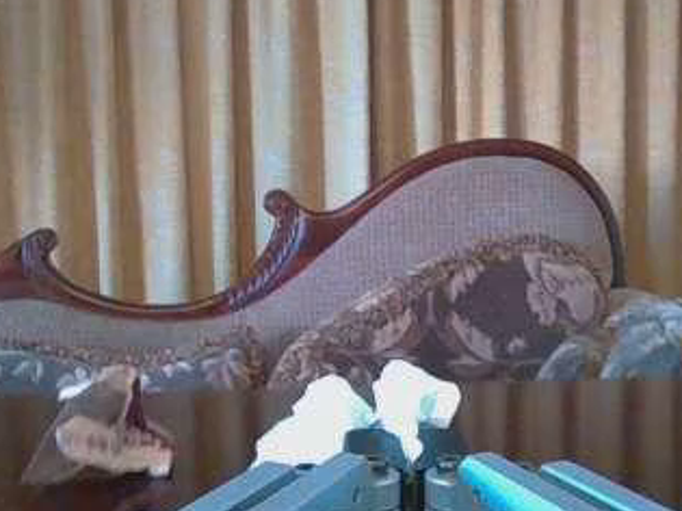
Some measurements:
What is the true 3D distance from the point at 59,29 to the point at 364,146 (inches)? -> 37.5
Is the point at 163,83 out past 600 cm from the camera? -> no
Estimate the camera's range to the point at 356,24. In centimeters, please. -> 244.6
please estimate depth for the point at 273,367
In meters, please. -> 1.838
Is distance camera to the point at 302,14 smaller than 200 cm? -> no
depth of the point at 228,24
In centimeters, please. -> 247.6
